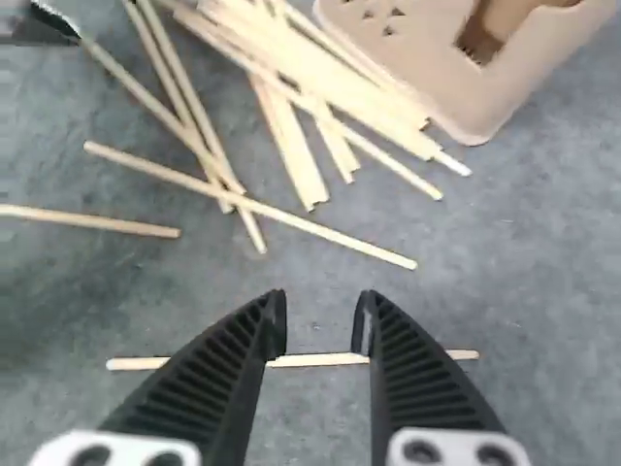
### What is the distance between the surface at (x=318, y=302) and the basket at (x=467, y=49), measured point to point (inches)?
6.1 inches

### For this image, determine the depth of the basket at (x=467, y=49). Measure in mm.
226 millimetres

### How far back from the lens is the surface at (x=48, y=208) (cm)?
23.8 centimetres

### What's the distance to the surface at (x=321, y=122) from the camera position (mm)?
268 millimetres

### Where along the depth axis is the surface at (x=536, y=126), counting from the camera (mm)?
289 millimetres

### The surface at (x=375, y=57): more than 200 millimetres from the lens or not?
Yes

